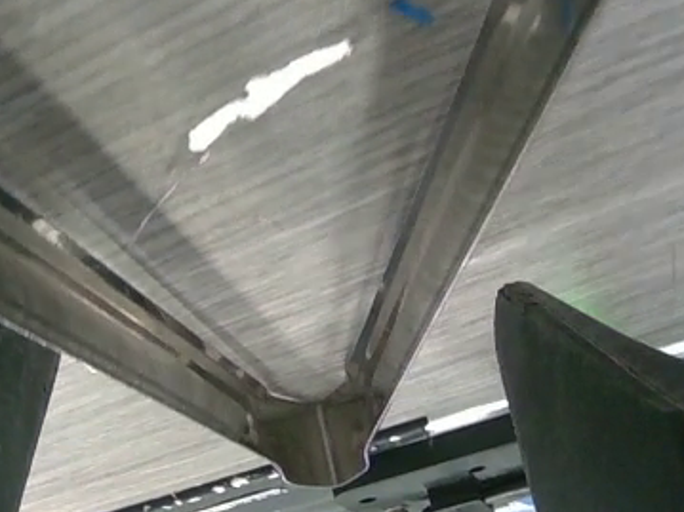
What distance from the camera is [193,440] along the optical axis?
0.734 feet

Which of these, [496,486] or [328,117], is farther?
[496,486]

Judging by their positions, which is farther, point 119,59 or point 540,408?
point 540,408

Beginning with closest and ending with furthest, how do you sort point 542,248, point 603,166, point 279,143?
1. point 279,143
2. point 603,166
3. point 542,248

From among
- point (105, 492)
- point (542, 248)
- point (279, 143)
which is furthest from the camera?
point (105, 492)

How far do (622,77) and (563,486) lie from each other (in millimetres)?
67

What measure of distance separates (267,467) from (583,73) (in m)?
0.18

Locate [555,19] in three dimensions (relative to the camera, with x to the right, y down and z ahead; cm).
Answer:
(3.1, -3.5, 11.0)

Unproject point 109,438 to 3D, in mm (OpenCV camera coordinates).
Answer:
(-66, 52, 213)

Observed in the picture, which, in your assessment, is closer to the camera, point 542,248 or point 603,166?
point 603,166

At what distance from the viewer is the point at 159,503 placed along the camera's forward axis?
270 millimetres

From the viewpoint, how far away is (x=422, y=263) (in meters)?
0.16

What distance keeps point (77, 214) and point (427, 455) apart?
16.7cm

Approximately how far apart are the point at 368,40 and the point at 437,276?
0.07 m

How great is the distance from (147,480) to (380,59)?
18.1 cm

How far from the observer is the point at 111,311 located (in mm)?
144

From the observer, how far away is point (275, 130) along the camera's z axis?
12.1 cm

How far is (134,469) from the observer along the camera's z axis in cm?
23.5

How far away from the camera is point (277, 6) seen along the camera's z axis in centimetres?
10.1

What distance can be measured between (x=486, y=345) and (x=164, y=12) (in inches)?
5.38

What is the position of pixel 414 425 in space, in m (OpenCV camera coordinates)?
(0.023, 0.054, 0.247)

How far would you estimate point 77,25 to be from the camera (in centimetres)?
9.7

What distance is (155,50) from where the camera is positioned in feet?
0.34
